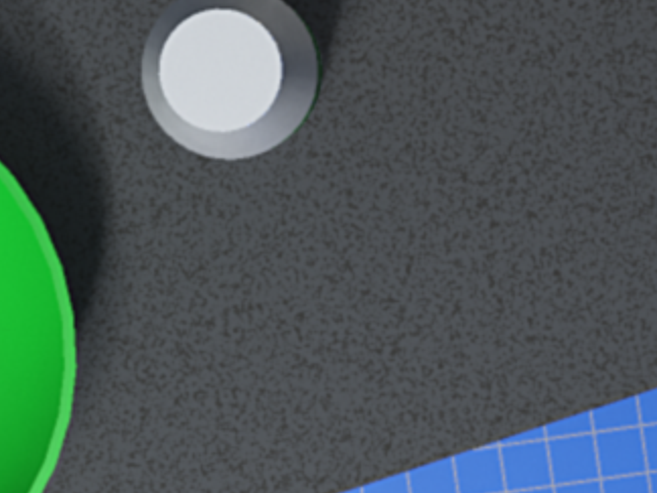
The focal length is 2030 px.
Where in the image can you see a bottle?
(232, 72)

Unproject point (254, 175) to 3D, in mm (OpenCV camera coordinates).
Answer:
(-22, -21, 601)

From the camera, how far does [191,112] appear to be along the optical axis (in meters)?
0.498

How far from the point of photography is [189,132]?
0.521 m

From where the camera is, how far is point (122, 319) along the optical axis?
1.985ft

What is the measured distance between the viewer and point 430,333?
604 mm

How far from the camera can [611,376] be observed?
60.3 cm

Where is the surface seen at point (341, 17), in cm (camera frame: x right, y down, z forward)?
(0.4, -6.8, 59.6)

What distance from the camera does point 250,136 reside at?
52.0 cm

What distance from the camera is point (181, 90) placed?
49.8 centimetres

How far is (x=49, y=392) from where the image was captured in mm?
574
